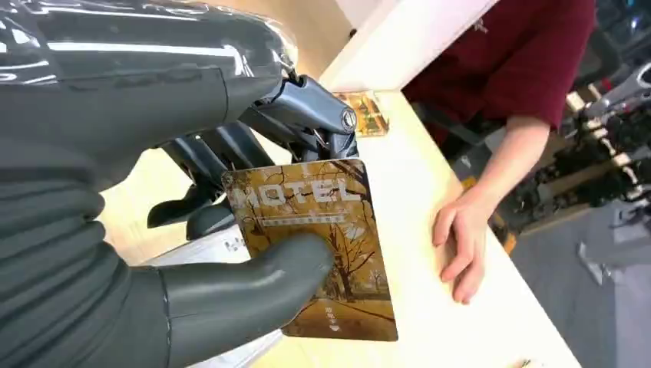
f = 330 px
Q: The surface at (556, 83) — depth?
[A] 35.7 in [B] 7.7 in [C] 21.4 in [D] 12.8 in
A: C
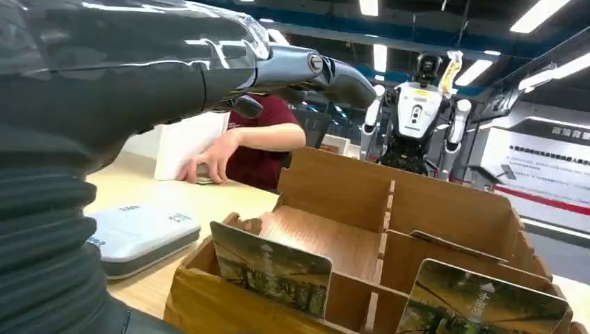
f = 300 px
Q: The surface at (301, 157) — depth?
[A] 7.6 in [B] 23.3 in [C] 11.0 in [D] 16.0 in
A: C
